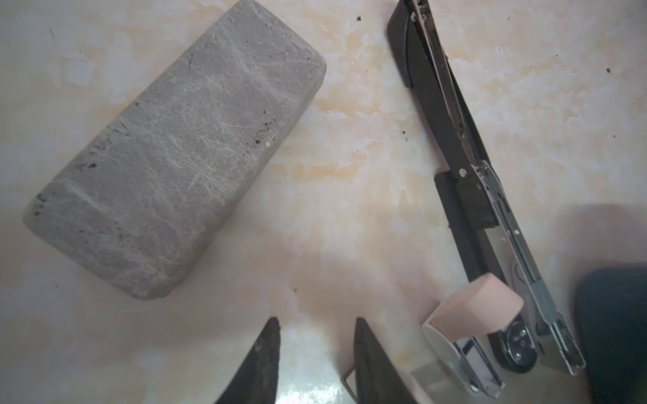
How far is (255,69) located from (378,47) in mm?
127

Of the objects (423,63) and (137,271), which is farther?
(423,63)

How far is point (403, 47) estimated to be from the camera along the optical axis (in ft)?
0.617

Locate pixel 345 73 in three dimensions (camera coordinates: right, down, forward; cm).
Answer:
(2.5, -9.8, 18.7)

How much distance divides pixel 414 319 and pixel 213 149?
6.67 inches

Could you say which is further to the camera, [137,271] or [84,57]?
[84,57]

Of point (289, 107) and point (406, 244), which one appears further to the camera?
point (406, 244)

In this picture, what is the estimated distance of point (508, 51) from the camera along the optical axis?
9.46 inches

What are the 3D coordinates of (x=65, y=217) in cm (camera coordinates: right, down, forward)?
(-10.7, 0.7, 9.7)

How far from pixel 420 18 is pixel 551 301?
0.212 m

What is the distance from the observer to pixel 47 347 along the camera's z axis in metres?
0.115

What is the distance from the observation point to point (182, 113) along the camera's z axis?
4.57 inches

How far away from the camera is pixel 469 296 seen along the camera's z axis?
109 mm

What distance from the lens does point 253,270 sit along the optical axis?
14.4 cm

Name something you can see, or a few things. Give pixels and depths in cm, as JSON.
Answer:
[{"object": "pink stapler", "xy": [479, 303], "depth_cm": 10.5}, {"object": "black stapler", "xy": [448, 140], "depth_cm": 17.4}, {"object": "grey block", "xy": [174, 150], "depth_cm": 11.2}]

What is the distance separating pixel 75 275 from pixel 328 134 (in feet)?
0.564

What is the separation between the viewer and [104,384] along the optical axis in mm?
117

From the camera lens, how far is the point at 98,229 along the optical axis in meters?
0.099
